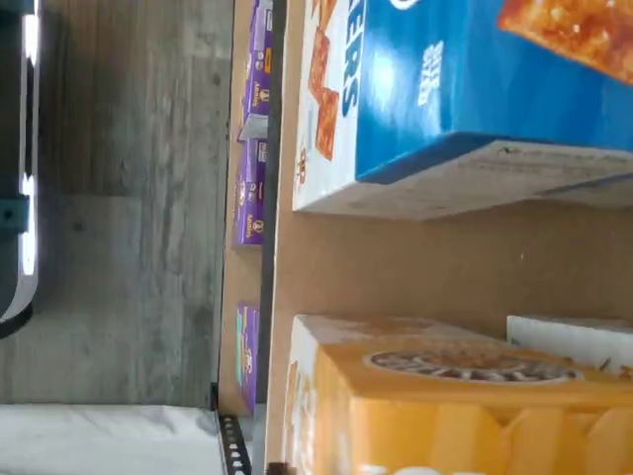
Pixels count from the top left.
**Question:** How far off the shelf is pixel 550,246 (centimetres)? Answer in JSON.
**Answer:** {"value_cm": 0.0}

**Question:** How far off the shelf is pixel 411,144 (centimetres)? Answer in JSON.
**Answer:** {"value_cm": 18.7}

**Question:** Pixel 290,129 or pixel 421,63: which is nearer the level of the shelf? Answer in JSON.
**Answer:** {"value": "pixel 290,129"}

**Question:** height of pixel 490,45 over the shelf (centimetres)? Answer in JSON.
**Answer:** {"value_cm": 21.4}

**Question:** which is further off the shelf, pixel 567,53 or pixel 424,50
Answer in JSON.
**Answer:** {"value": "pixel 567,53"}

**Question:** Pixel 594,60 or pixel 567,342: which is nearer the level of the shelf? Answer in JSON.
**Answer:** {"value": "pixel 567,342"}

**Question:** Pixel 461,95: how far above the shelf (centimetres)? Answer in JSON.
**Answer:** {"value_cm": 21.2}

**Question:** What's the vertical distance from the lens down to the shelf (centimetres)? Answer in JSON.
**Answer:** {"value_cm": 32.4}

